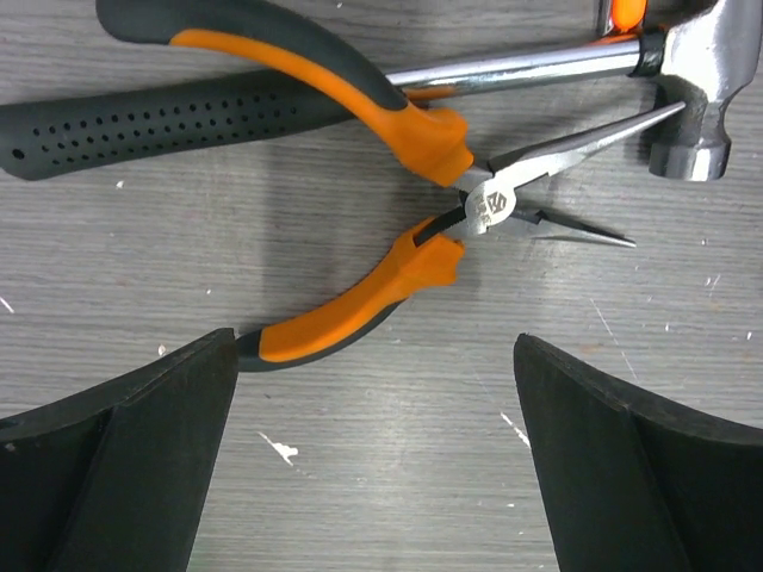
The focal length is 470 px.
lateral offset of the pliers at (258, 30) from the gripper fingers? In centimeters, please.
left 2.4 cm
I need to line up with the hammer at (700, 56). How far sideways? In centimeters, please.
right 8.6 cm
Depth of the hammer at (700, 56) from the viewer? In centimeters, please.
approx. 12.2 cm
